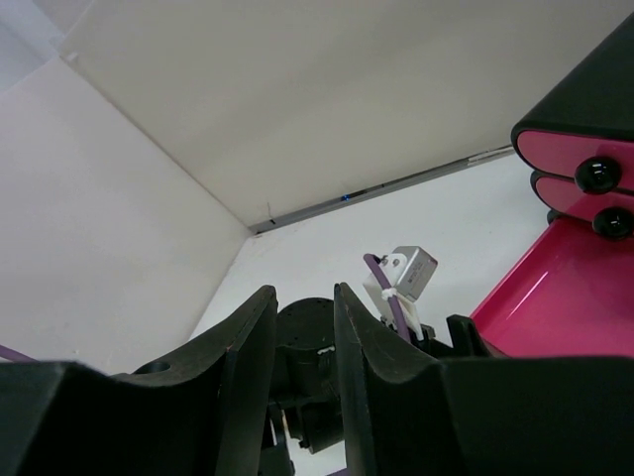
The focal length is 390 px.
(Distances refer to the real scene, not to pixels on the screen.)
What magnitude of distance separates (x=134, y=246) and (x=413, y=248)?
70.6cm

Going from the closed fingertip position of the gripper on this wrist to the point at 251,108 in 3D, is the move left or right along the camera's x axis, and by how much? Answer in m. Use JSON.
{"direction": "left", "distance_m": 0.129}

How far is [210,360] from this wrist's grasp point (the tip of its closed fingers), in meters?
0.074

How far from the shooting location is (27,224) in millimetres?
703

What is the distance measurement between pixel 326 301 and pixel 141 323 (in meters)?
0.671

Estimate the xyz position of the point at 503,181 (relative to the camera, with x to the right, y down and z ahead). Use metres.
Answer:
(0.281, -0.089, 0.592)

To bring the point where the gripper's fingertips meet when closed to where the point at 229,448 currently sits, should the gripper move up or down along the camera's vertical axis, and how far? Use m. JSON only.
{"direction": "down", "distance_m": 0.020}

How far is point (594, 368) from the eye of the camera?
33 millimetres

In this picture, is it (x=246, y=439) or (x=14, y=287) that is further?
(x=14, y=287)

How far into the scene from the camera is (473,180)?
64.0 centimetres

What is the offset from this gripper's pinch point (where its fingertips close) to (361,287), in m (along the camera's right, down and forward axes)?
(0.073, 0.055, 0.485)

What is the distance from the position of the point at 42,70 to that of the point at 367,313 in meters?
0.939

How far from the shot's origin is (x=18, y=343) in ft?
2.173

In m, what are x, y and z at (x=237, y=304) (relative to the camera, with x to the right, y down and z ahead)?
(-0.177, 0.139, 0.849)

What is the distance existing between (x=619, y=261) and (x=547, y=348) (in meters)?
0.114

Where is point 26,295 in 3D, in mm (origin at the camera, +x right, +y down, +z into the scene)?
(-517, 95, 683)

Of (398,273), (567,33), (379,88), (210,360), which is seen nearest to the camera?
(210,360)

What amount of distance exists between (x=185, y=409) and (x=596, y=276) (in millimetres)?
455

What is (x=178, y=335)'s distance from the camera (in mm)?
877

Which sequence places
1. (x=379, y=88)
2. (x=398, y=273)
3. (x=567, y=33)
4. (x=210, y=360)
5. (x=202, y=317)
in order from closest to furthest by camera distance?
(x=210, y=360) < (x=398, y=273) < (x=567, y=33) < (x=379, y=88) < (x=202, y=317)

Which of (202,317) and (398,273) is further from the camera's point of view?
(202,317)

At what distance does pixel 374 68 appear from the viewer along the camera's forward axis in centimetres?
64.3

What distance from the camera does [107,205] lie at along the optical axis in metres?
0.816

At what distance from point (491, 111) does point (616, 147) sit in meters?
0.386

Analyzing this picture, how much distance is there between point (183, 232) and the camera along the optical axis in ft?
3.064

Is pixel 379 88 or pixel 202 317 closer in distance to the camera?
pixel 379 88

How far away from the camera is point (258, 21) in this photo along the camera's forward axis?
2.093 feet
